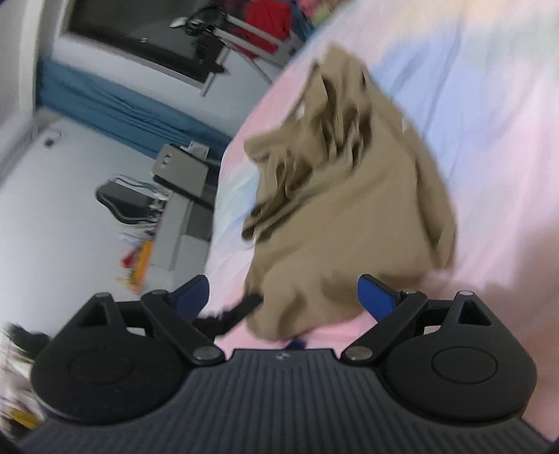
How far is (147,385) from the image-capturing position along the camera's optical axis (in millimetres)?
42

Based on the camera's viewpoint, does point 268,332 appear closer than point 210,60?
Yes

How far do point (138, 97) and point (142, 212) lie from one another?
889 mm

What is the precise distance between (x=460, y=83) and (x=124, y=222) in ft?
5.976

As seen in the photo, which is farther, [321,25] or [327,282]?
[321,25]

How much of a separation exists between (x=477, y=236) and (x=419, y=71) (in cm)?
20.5

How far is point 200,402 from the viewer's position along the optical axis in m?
0.041

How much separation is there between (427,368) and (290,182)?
261 millimetres

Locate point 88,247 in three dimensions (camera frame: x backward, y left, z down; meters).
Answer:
(-1.298, 1.237, 0.197)

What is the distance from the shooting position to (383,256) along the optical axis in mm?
186

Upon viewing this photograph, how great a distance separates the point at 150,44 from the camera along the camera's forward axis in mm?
1447

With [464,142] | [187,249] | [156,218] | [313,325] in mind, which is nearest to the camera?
[464,142]

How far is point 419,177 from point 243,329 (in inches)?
12.54

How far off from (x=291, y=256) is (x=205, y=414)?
9.43 inches

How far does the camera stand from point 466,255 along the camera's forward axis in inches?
5.72

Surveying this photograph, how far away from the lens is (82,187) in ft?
4.745

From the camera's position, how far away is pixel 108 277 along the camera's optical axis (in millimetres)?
1293

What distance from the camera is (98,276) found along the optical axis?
125.6 centimetres

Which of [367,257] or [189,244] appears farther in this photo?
[189,244]

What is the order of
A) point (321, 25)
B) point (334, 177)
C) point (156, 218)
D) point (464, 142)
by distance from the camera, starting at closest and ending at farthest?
point (464, 142) < point (334, 177) < point (321, 25) < point (156, 218)

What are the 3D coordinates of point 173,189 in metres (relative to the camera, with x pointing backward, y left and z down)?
(-1.408, 0.641, -0.159)

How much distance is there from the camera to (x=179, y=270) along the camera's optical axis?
1.275 metres

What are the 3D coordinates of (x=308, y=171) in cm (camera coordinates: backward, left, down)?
(-30.5, -3.0, -5.3)
